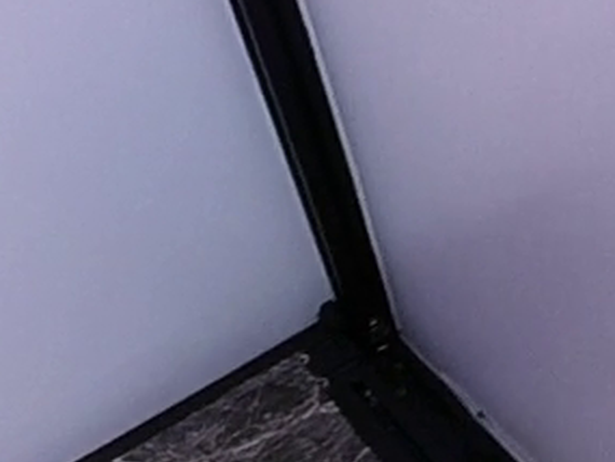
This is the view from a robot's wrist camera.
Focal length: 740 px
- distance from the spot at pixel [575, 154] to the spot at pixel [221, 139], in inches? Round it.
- 10 in.
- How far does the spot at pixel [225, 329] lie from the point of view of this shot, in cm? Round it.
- 51 cm.
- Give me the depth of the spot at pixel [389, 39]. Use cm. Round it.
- 33 cm.
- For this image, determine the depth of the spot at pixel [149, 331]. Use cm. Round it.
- 48 cm.
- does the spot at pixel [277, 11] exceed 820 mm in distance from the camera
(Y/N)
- N.
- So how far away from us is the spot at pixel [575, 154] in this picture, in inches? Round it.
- 10 in.
